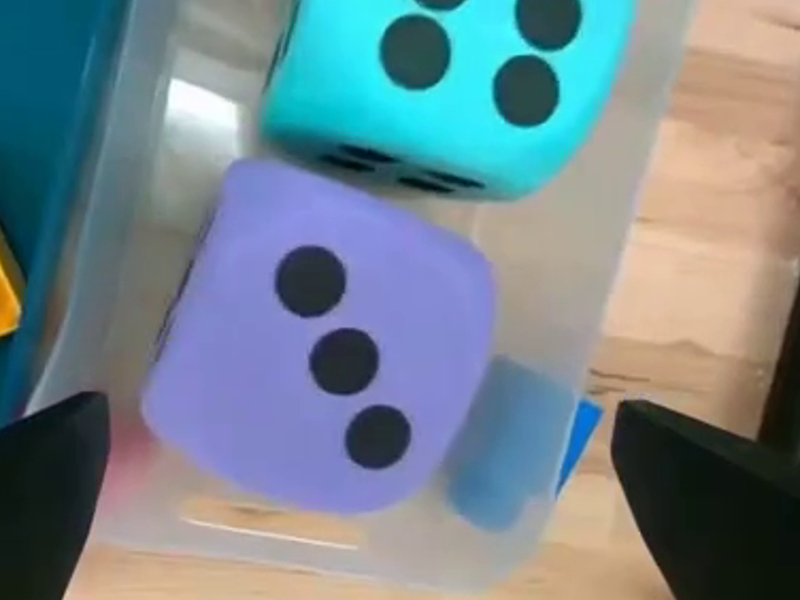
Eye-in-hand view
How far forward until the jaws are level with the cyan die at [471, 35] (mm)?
Approximately 74mm
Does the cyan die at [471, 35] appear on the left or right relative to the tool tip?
Right
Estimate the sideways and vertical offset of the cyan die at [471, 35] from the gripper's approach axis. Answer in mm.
Right by 28mm and up by 58mm
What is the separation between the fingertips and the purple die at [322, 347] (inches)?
Approximately 2.3in
